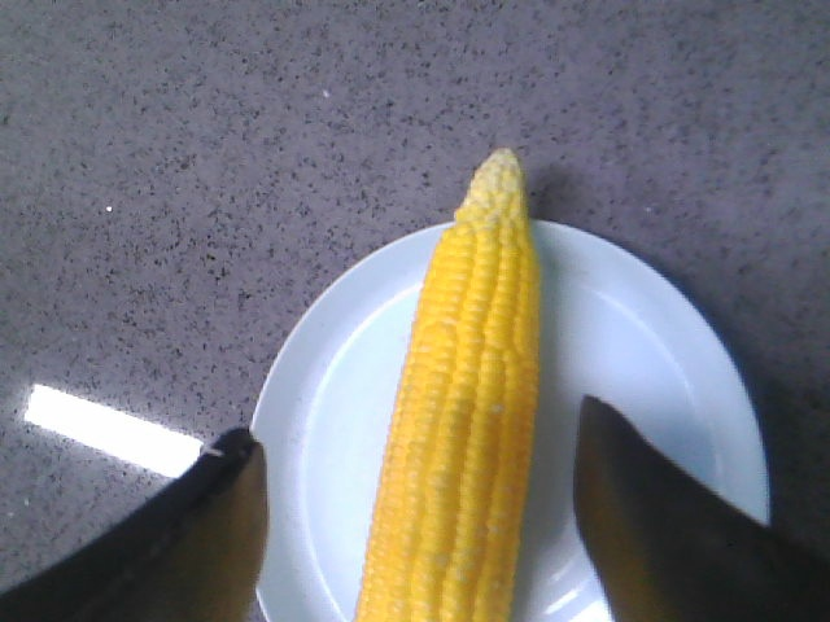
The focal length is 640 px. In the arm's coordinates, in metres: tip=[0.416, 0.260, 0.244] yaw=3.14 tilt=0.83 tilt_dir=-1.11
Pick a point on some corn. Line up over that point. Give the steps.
Corn: pixel (442, 550)
Going straight down, the gripper lands at: (585, 500)
Error right in the image ≈ -0.030 m
Error up in the image ≈ -0.015 m
Image right, in the arm's axes = (cos(yaw), sin(yaw)) = (cos(3.14), sin(3.14)) = (-1.000, 0.002)
Image up, in the arm's axes = (-sin(yaw), cos(yaw)) = (-0.002, -1.000)
Move = error right × image right + error up × image up = -0.030 × (-1.000, 0.002) + (-0.015) × (-0.002, -1.000) = (0.030, 0.015) m
Target = tip + move = (0.416, 0.260) + (0.030, 0.015) = (0.446, 0.275) m
Length of the move = √(0.030² + 0.015²) = 0.034 m
Lined up already (within 0.02 m)? 0.034 ≥ 0.02, so no
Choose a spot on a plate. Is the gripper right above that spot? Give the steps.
Plate: pixel (627, 342)
Going straight down, the gripper lands at: (585, 500)
Error right in the image ≈ 0.022 m
Error up in the image ≈ 0.048 m
Image right, in the arm's axes = (cos(yaw), sin(yaw)) = (cos(3.14), sin(3.14)) = (-1.000, 0.002)
Image up, in the arm's axes = (-sin(yaw), cos(yaw)) = (-0.002, -1.000)
Move = error right × image right + error up × image up = 0.022 × (-1.000, 0.002) + 0.048 × (-0.002, -1.000) = (-0.022, -0.048) m
Target = tip + move = (0.416, 0.260) + (-0.022, -0.048) = (0.394, 0.212) m
Length of the move = √((-0.022)² + (-0.048)²) = 0.053 m
Lined up (within 0.02 m)? 0.053 ≥ 0.02, so no
